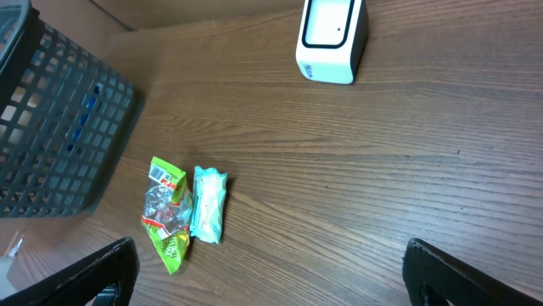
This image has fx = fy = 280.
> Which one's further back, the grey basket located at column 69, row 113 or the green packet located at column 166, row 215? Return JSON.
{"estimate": "grey basket"}
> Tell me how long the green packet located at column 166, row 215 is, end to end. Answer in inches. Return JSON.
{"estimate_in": 6.7}
